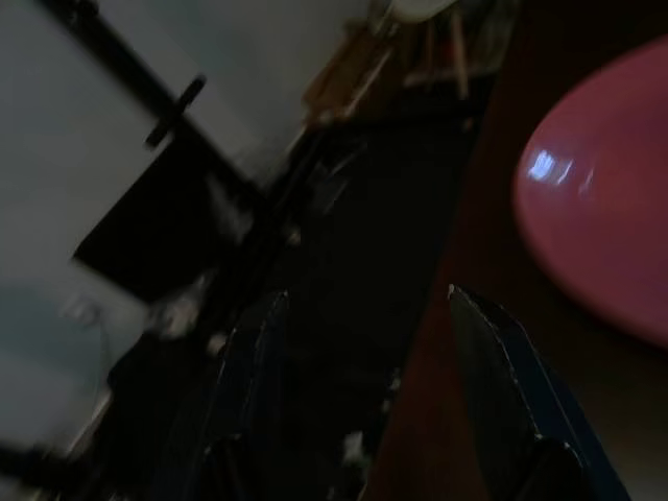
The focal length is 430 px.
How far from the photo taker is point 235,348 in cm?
8.2

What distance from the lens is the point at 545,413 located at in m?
0.07

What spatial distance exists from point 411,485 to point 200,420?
161mm

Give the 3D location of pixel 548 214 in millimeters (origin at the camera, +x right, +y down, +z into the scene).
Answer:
(114, -20, 229)

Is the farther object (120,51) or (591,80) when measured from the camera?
(120,51)

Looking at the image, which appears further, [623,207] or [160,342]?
[160,342]

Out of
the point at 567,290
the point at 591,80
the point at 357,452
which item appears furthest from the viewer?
the point at 357,452

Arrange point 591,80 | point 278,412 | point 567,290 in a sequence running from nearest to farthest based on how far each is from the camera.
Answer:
1. point 278,412
2. point 567,290
3. point 591,80

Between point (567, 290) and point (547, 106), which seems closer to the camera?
point (567, 290)

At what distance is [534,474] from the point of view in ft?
0.22

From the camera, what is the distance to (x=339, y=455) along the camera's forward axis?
2.767 feet

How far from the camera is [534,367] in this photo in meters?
0.07

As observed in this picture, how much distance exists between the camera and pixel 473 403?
3.70 inches

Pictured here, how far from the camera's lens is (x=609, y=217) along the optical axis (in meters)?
0.22

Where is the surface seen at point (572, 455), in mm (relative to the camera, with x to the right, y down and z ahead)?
(35, 30, 62)

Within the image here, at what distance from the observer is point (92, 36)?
91.8 cm

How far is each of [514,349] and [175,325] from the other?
1.06 metres

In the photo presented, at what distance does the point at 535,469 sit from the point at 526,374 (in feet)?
0.05

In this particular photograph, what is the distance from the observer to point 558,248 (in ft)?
0.70

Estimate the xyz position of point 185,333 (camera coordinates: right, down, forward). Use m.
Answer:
(-0.355, 0.191, 0.977)

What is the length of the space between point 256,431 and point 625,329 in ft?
0.59

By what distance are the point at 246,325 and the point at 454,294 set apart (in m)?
0.06

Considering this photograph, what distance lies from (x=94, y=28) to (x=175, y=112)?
0.747 ft
